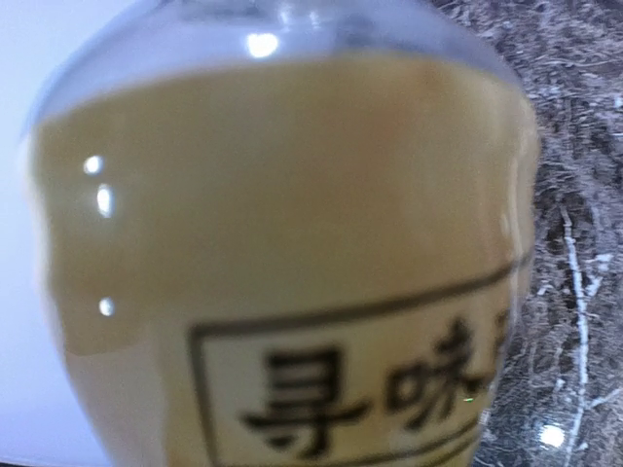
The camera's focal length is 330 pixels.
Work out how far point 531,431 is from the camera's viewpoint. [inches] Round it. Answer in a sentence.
Point 531,431 sits 9 inches from the camera.
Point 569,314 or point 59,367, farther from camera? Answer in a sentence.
Between point 569,314 and point 59,367, the greater distance from the camera belongs to point 59,367.
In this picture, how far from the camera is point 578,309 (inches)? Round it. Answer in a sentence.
The range from the camera to point 578,309 is 9 inches.
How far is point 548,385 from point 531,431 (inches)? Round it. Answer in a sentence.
Measured in 3D, the distance from point 548,385 to point 531,431 is 2 inches.
